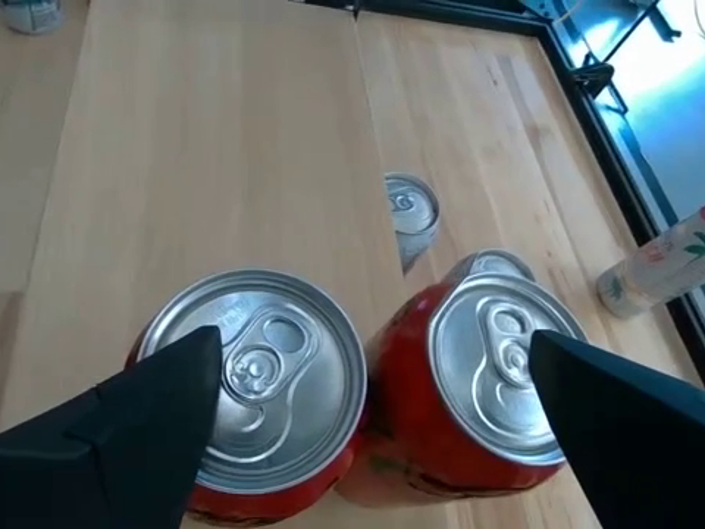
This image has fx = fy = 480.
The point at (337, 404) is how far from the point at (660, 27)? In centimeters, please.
about 361.4 cm
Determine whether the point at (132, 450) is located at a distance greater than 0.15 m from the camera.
no
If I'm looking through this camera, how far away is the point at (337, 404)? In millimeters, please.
about 113 mm
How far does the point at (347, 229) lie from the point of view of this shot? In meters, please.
about 0.289 m
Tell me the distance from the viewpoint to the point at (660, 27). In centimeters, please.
about 285.3 cm
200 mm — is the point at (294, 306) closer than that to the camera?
yes
